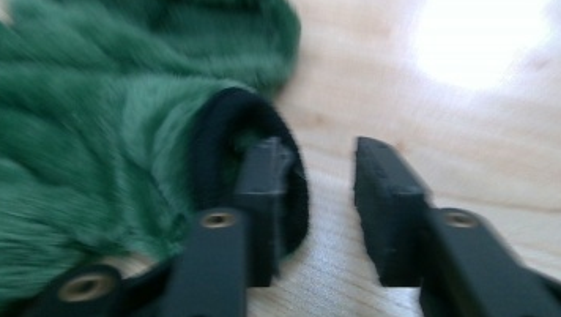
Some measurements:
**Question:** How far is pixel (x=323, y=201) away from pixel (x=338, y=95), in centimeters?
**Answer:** 4.7 cm.

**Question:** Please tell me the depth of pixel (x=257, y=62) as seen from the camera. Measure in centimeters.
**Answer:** 13.0 cm.

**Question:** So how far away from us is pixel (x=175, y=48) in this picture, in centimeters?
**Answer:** 13.3 cm.

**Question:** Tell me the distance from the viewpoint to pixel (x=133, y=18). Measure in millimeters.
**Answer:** 146 mm.

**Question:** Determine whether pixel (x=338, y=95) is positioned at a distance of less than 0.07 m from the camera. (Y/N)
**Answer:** N.

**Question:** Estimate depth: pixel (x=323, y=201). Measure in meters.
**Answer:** 0.121 m.

